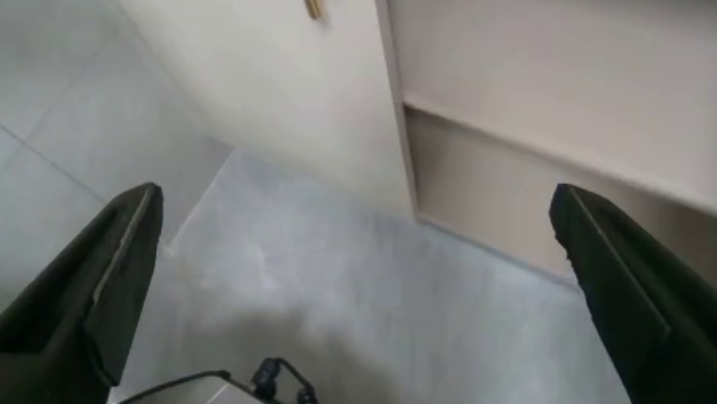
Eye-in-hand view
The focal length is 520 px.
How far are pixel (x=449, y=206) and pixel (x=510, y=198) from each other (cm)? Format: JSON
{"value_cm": 8.9}
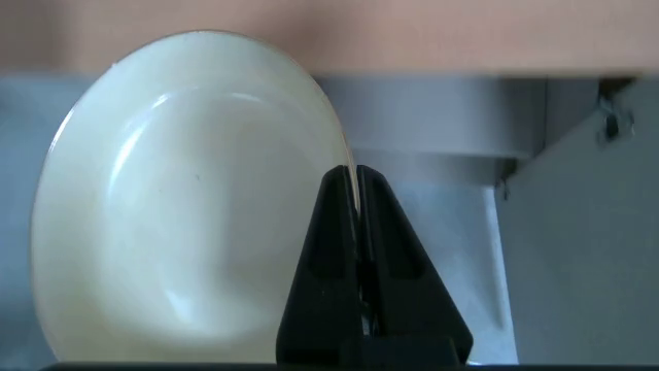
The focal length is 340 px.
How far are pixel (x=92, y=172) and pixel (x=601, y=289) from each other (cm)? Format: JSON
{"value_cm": 41.5}
